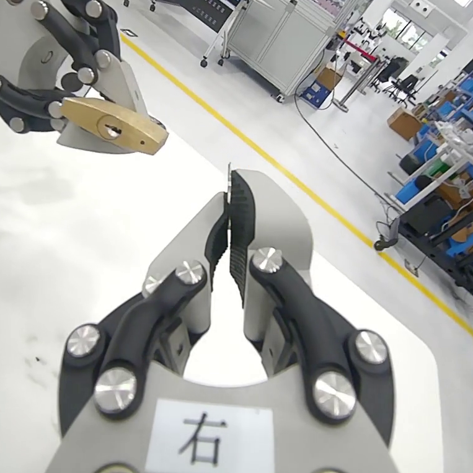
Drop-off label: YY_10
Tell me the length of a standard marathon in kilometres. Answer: About 42.2 km
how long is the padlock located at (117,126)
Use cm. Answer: 5.4 cm
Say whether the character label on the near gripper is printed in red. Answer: No, the character is black on a white label.
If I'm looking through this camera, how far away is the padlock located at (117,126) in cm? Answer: 13.9 cm
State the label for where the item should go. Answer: The item should go to YY_10.
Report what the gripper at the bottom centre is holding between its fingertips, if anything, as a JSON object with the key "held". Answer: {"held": "thin silvery metal piece"}
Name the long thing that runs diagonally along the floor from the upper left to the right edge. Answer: yellow floor line
